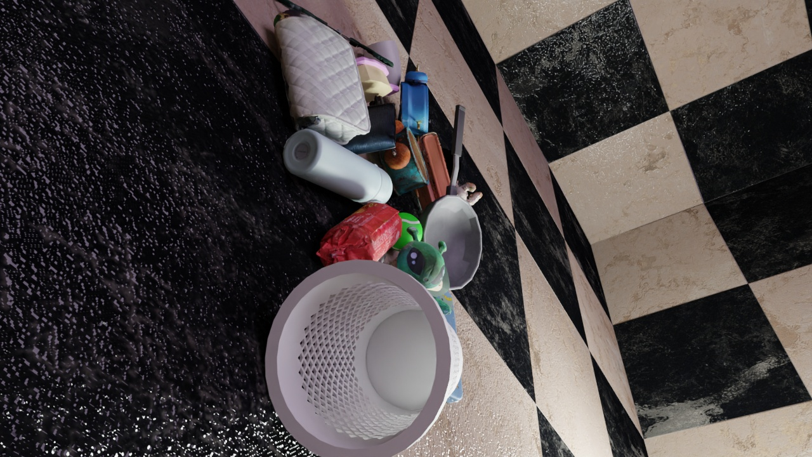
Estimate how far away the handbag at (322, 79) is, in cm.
89.7
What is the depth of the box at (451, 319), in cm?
99.4
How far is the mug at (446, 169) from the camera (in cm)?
122.2
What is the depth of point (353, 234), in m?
0.779
